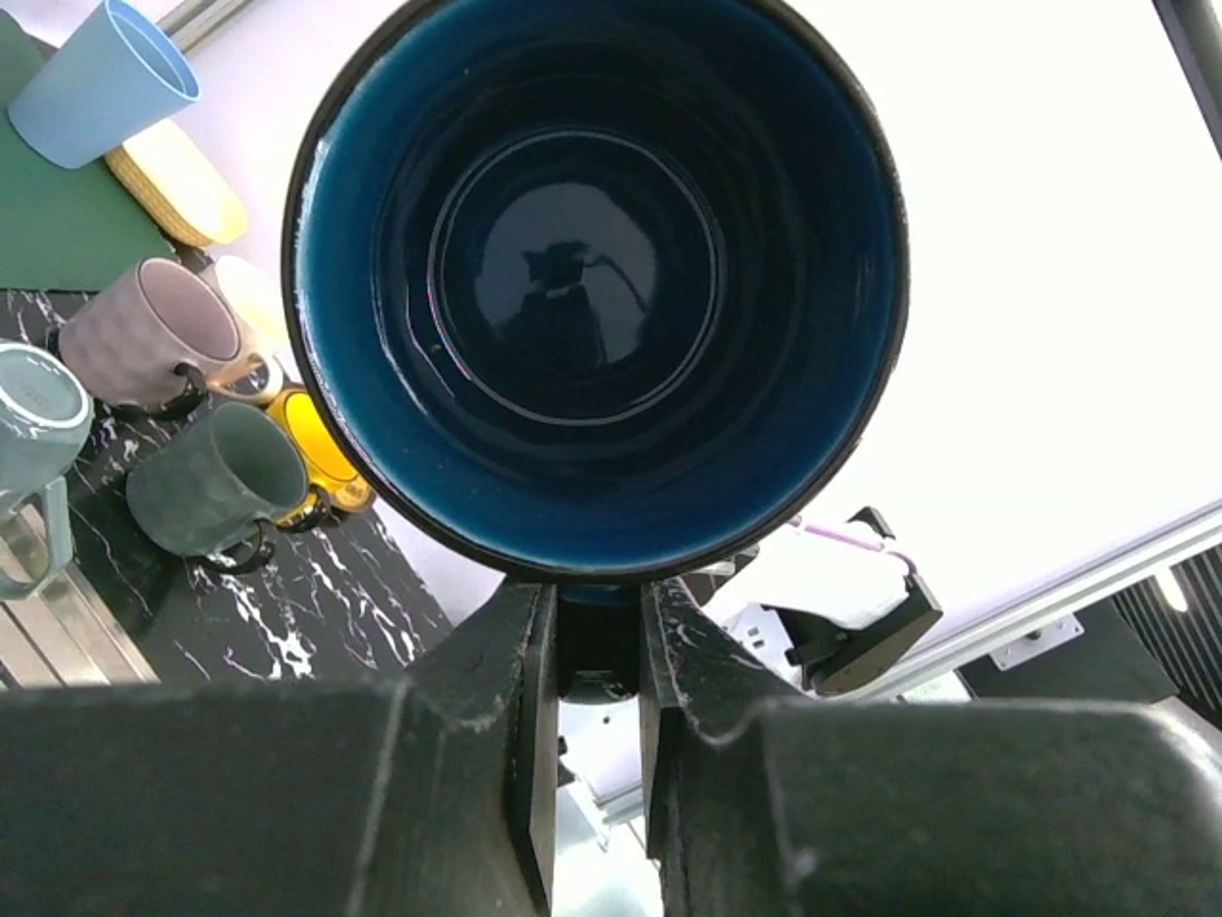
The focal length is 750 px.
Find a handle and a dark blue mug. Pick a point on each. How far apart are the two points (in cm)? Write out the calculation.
Handle: pixel (52, 497), depth ≈ 36.2 cm
Dark blue mug: pixel (596, 234), depth ≈ 13.9 cm
Difference across the image ≈ 28.0 cm
Depth difference = 36.2 - 13.9 = 22.3 cm
Total distance = sqrt(difference across the image^2 + depth difference^2) = sqrt(28.0^2 + 22.3^2) = 35.8 cm
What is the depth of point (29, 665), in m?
0.39
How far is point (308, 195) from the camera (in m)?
0.10
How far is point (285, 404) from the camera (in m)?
0.60
